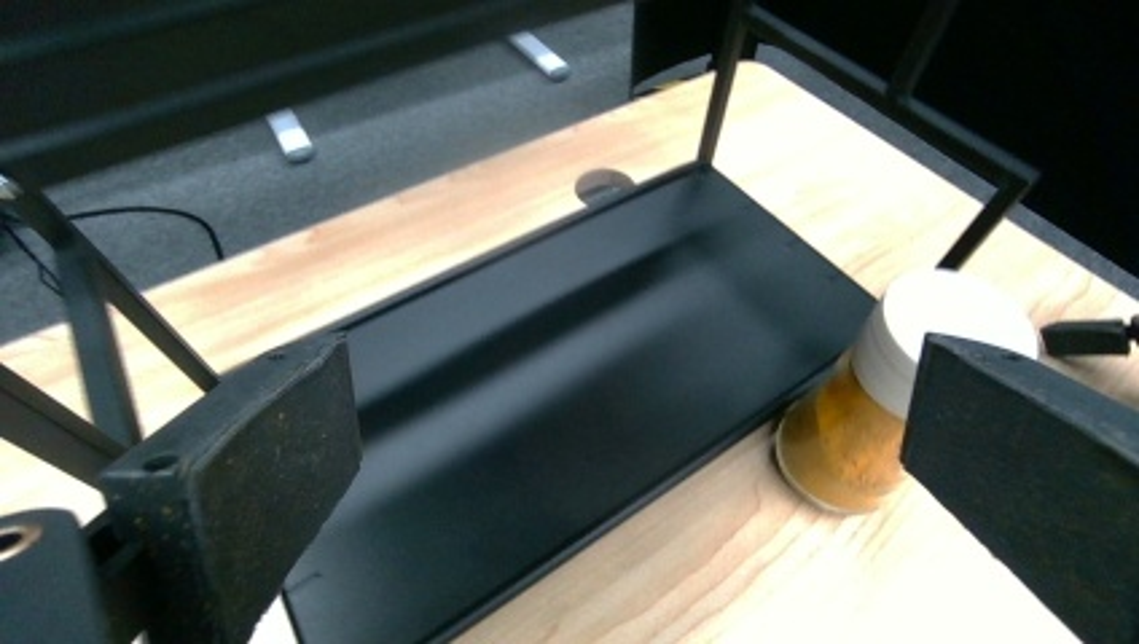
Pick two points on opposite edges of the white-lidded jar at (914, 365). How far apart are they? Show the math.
Actual size ≈ 13.4 cm
Edges: (790, 484), (997, 288)
Size in the image = sqrt((997 - 790)^2 + (484 - 288)^2) = 285 px
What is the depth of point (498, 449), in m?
0.312
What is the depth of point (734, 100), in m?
0.538
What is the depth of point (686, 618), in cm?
27.2
